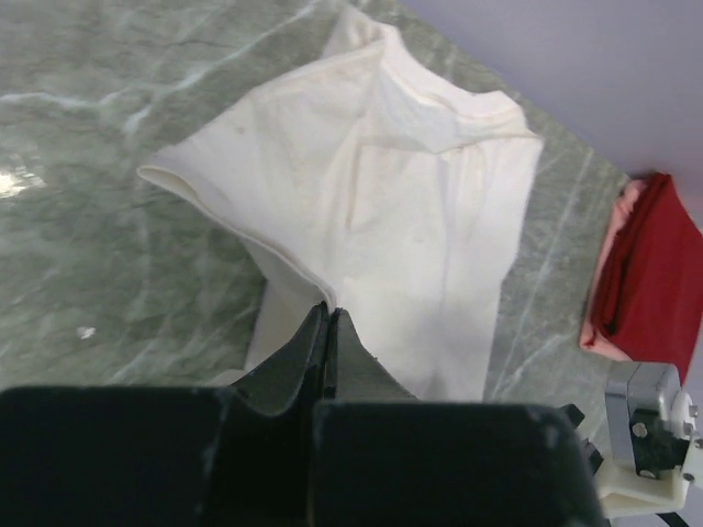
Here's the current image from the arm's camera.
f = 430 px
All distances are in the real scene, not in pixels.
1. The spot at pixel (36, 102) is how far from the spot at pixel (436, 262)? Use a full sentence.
The direct distance between the spot at pixel (436, 262) and the spot at pixel (36, 102) works out to 270 millimetres.
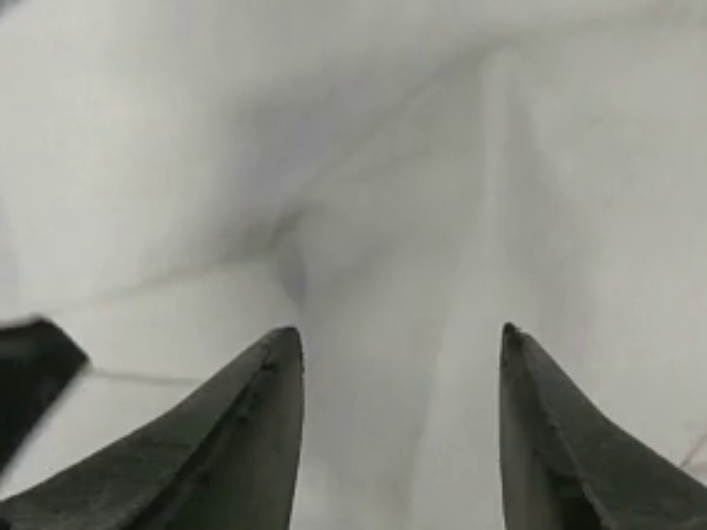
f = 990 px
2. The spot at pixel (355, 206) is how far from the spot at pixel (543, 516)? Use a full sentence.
The direct distance between the spot at pixel (543, 516) and the spot at pixel (355, 206) works out to 222 millimetres.
